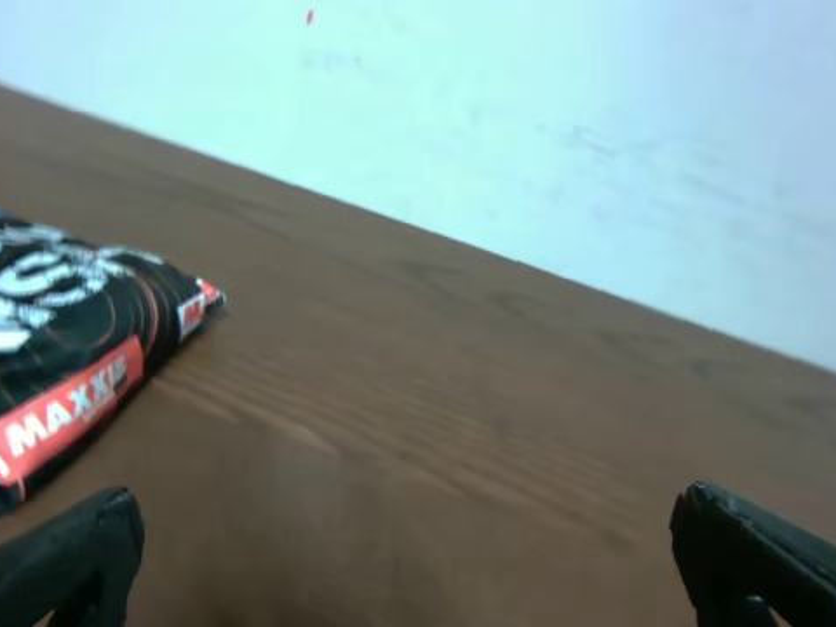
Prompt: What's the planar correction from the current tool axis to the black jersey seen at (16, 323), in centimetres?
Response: In the gripper frame, pointing the fingers straight at the black jersey seen at (16, 323) calls for a shift of 18.7 centimetres to the left and 4.9 centimetres down.

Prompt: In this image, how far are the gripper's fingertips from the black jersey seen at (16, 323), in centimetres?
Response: The distance from the fingertips to the black jersey seen at (16, 323) is 25.5 centimetres.

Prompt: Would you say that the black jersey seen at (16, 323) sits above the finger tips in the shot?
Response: Yes.

